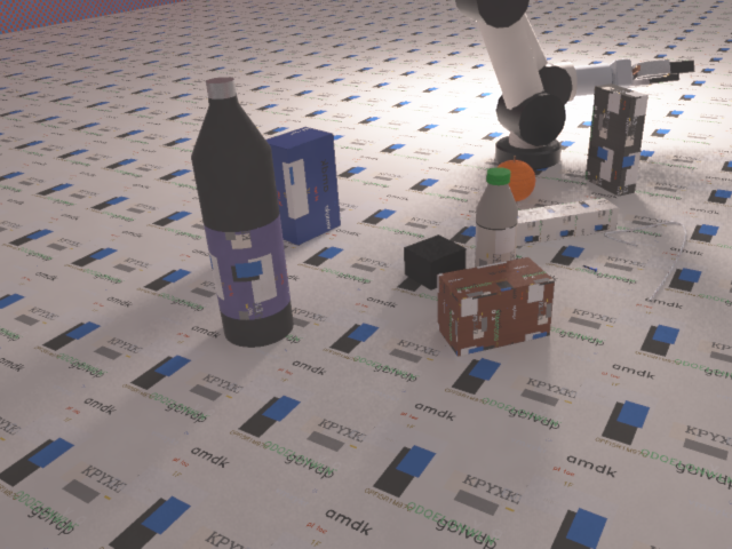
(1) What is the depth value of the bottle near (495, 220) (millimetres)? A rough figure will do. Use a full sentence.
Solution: The range from the camera to the bottle near (495, 220) is 845 millimeters.
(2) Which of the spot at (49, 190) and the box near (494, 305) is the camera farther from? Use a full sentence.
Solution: Comparing the spot at (49, 190) with the box near (494, 305), the object at greater depth is the spot at (49, 190).
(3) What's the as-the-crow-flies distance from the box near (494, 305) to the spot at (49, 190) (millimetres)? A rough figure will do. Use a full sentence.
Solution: Going straight from the box near (494, 305) to the spot at (49, 190) covers 987 millimeters.
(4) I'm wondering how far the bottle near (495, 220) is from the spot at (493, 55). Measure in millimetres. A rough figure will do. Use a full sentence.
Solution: The distance of the spot at (493, 55) from the bottle near (495, 220) is about 512 millimeters.
